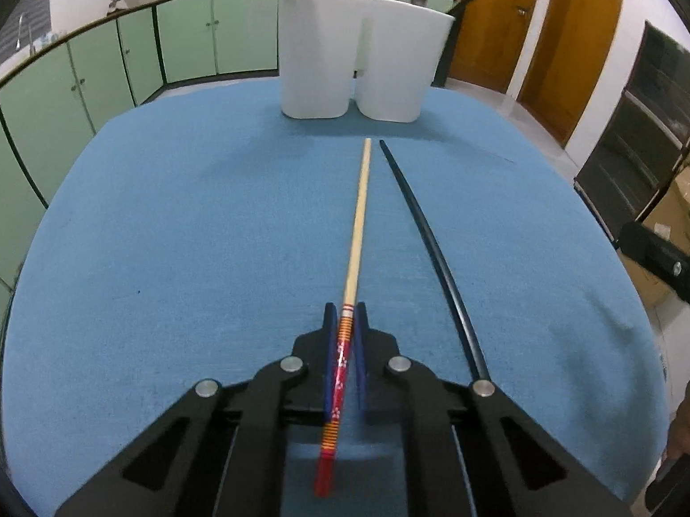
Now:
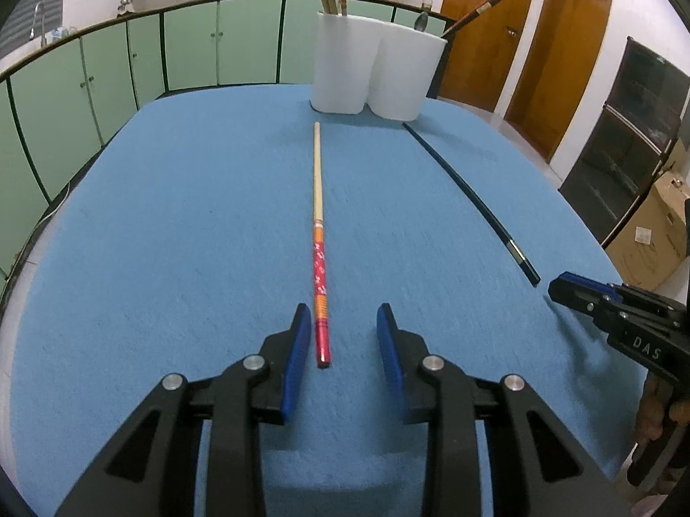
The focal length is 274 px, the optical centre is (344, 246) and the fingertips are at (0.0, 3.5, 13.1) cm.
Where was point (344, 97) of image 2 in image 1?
[321, 97]
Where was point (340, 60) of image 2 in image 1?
[311, 49]
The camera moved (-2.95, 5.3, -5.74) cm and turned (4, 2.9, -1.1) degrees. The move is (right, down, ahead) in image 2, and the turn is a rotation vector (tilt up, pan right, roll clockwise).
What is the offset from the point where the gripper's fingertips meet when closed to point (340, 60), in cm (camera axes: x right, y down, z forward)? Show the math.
In image 1: (311, 49)
Lens distortion: too large to triangulate
Depth by eye ≈ 24.6 cm
Right of the camera ≈ -0.4 cm
Down from the camera ≈ -20.1 cm
From the fingertips = (right, down, depth) - fingertips = (-0.4, -20.1, 24.6) - (0.0, 3.5, 13.1) = (-0.4, -23.6, 11.5) cm
Would closing now pinch that exact spot? no
